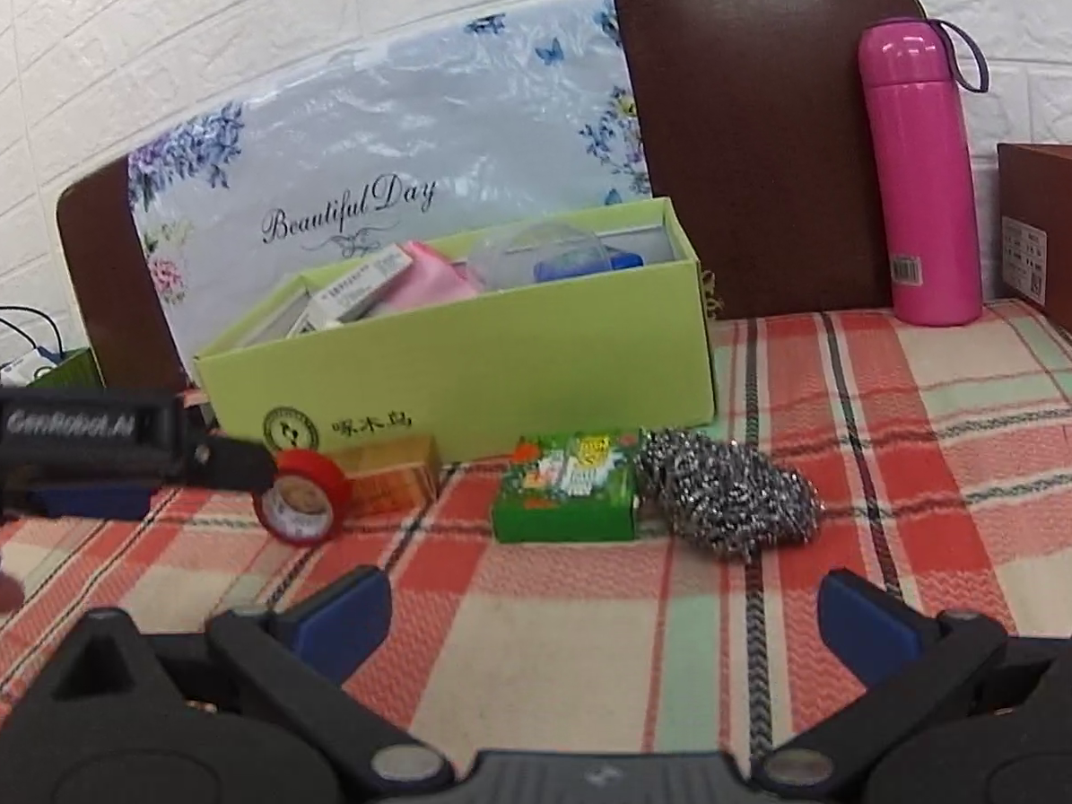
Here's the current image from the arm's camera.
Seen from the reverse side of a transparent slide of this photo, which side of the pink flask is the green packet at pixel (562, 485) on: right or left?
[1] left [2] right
[2] right
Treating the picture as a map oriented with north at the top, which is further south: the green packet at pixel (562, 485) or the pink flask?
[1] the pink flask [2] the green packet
[2] the green packet
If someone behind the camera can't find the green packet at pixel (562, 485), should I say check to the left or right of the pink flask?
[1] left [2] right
[1] left
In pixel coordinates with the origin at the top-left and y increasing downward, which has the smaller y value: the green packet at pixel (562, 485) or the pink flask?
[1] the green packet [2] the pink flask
[2] the pink flask
